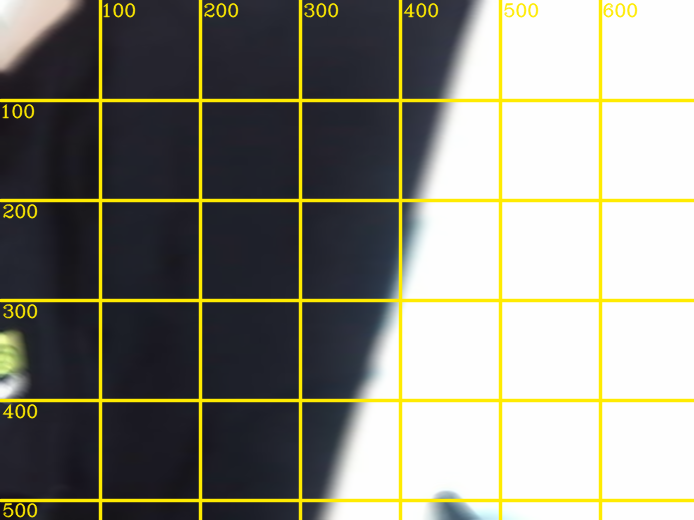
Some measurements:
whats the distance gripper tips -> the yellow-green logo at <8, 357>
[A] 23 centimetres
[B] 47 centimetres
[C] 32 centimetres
A
